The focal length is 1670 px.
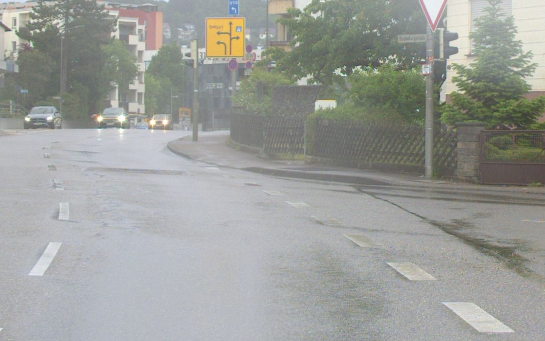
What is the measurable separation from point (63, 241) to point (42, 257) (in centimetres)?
161

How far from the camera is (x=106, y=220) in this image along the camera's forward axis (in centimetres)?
1961

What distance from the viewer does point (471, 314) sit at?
39.6 feet

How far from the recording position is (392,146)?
1310 inches

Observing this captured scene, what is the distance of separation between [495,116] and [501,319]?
20401mm

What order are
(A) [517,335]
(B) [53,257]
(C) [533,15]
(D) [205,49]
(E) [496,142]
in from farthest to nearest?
(D) [205,49]
(C) [533,15]
(E) [496,142]
(B) [53,257]
(A) [517,335]

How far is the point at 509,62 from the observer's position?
1254 inches

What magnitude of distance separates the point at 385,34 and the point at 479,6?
15.4ft

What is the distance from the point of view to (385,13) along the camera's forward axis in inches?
1647

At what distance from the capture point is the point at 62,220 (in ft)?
64.0

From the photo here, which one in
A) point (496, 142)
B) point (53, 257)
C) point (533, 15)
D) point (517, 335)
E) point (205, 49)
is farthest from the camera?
point (205, 49)

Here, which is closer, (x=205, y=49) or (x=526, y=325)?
(x=526, y=325)

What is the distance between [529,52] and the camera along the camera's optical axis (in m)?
32.2

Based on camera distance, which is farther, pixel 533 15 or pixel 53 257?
pixel 533 15

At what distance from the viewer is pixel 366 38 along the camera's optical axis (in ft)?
137

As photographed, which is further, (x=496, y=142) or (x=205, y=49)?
(x=205, y=49)

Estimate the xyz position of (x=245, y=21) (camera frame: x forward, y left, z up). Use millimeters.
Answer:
(62357, 999, 5538)

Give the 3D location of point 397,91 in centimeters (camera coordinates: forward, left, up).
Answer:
(3626, -274, 172)

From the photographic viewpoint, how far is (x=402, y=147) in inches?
1306

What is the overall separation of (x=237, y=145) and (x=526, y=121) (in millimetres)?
14554

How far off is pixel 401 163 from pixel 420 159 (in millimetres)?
586

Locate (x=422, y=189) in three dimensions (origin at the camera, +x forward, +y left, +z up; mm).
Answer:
(28213, -2551, -324)

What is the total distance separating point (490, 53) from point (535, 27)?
75.1 inches
